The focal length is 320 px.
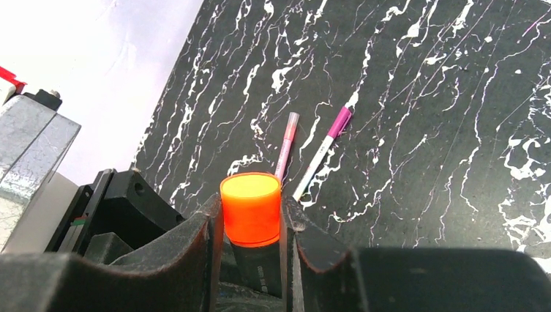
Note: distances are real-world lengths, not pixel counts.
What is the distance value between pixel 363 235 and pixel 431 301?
342mm

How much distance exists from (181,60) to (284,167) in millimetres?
336

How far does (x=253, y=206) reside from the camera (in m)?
0.14

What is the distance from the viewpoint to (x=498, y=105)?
0.32 m

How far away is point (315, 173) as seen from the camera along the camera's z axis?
405 mm

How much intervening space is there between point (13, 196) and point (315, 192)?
33.2cm

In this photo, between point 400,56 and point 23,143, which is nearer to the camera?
point 23,143

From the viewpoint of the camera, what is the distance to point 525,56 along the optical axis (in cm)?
32.3

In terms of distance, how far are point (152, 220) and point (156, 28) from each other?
558mm

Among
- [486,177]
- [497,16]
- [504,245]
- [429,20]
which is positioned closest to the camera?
[504,245]

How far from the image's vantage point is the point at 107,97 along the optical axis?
584 mm

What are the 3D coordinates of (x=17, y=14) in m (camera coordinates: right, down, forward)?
(-0.375, -0.206, 0.454)

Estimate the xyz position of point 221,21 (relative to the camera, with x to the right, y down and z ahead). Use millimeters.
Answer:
(-99, -246, 585)

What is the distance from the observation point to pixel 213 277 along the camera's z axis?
0.13 meters

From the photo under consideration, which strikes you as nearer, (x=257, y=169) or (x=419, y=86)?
(x=419, y=86)

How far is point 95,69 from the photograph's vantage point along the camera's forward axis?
1.818 ft

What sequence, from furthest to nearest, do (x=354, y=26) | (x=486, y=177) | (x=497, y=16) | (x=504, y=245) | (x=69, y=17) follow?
(x=69, y=17) > (x=354, y=26) > (x=497, y=16) > (x=486, y=177) > (x=504, y=245)

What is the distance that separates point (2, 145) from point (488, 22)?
0.43 m

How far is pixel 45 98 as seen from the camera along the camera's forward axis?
12.6 cm

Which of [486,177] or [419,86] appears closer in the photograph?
[486,177]

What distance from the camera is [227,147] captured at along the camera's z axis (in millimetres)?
492

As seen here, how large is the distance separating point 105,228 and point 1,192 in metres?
0.06

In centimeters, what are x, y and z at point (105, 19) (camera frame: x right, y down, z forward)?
(-29.4, -23.5, 54.2)
